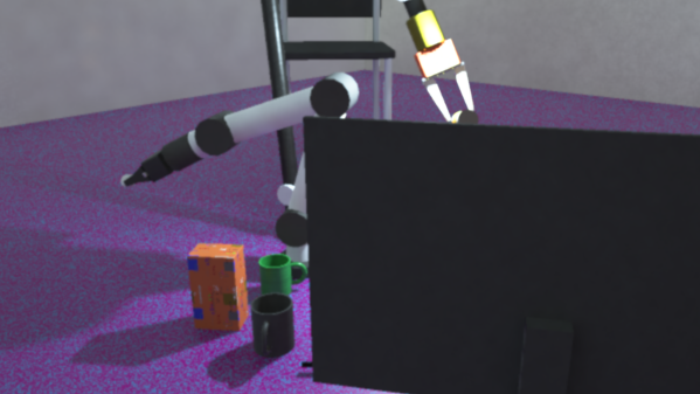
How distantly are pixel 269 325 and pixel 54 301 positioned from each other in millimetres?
566

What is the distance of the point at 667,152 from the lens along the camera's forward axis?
60.0cm

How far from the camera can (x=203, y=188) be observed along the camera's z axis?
2028mm

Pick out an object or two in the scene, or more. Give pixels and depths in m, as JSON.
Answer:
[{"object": "box", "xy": [217, 287], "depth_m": 1.160}, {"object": "mug", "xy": [278, 275], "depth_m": 1.289}]

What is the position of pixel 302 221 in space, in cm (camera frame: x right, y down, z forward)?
(-11.2, 5.7, 134.6)

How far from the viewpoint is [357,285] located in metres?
0.750

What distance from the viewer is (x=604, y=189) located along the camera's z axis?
2.068 ft

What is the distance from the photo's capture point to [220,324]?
1190 mm

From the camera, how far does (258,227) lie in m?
1.697

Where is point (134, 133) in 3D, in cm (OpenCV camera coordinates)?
(-103.6, -30.6, 279.6)

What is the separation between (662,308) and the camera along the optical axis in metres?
0.661

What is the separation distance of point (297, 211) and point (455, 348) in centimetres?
68.1

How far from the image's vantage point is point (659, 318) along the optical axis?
0.666 m

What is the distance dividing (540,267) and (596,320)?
0.098 meters
